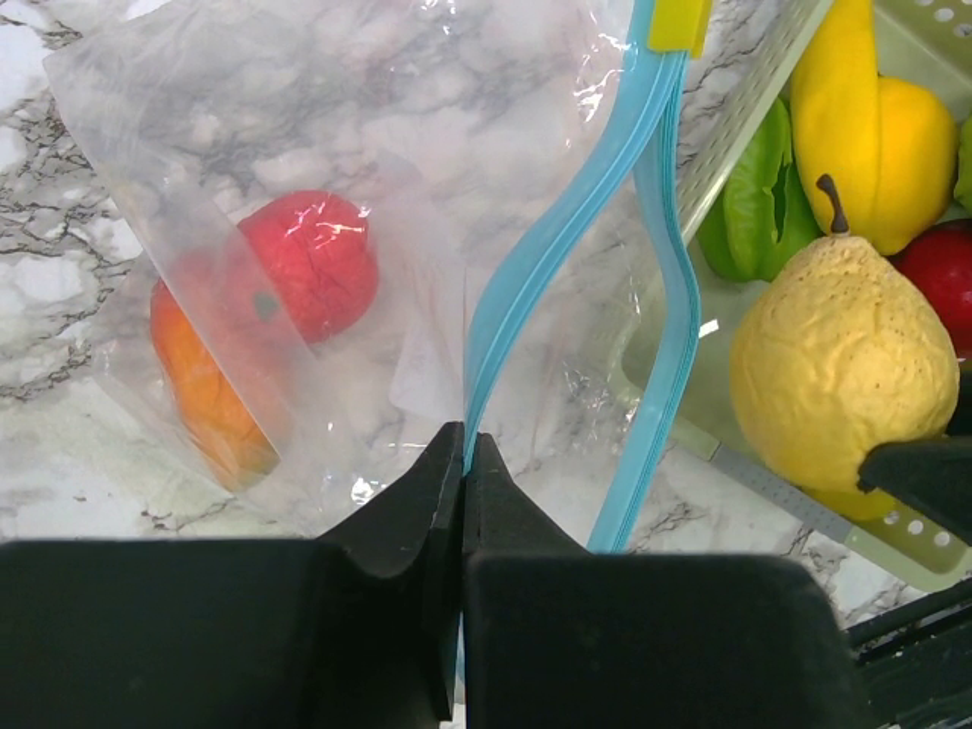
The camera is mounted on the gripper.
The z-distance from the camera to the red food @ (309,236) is 0.266 meters.
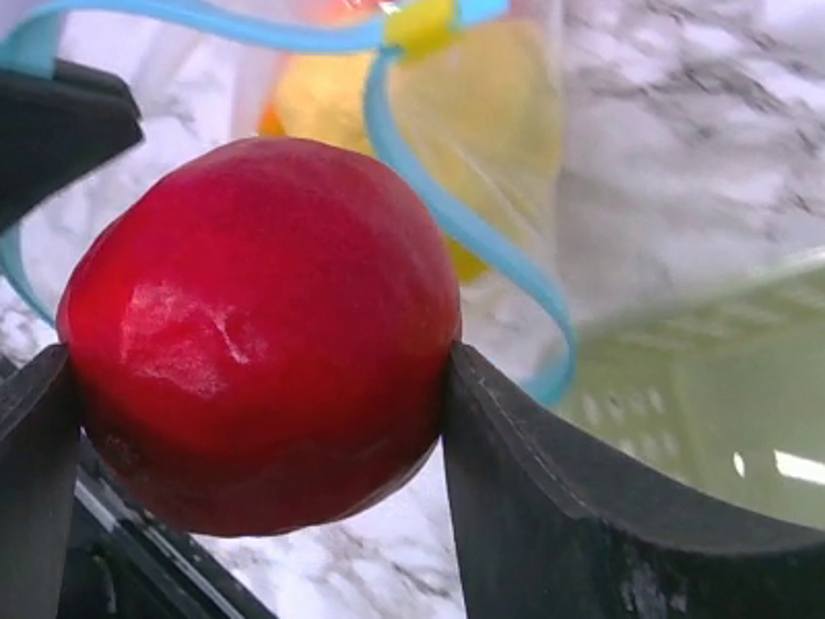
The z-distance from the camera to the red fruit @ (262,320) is 0.117 meters.
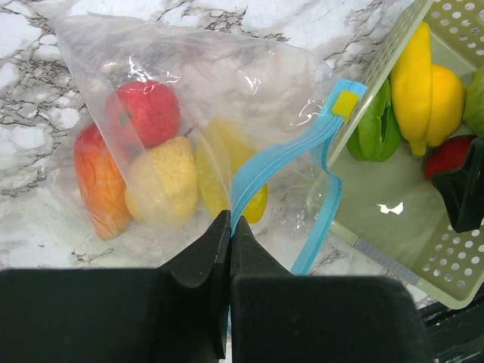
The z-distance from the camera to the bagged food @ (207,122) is 0.326 meters.
